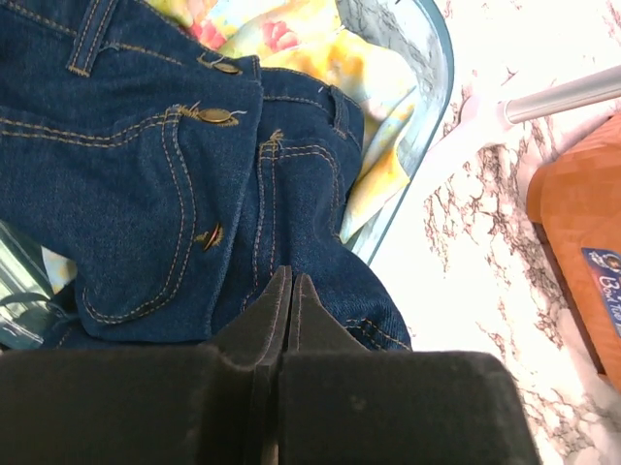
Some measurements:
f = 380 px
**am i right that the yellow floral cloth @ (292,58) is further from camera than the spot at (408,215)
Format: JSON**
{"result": false}

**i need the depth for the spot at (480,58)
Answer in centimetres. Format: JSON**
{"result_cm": 41.7}

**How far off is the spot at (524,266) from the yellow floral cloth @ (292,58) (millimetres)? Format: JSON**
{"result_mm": 355}

